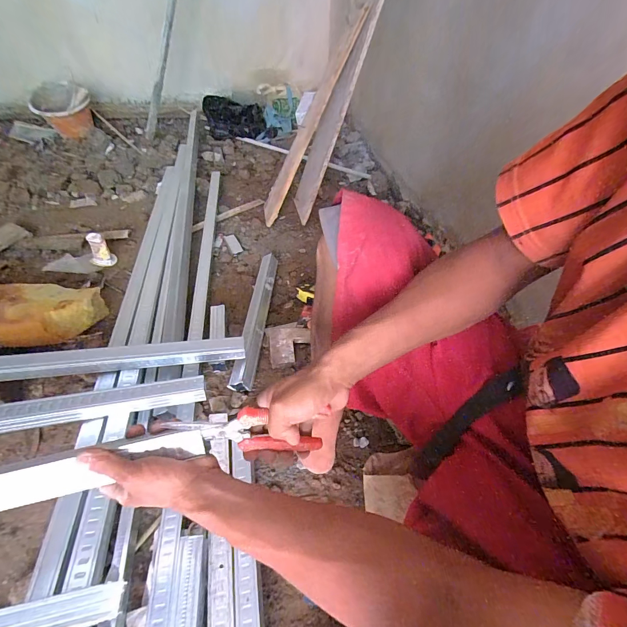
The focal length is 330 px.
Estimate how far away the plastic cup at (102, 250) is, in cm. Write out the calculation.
Edge pixels: (87, 234), (110, 267)
Physical size ≈ 12.3 cm
Apparent size = sqrt((110 - 87)^2 + (267 - 234)^2) = 40 px
Depth = focal length * physical size / apparent size = 330 * 12.3 / 40 = 101.5 cm
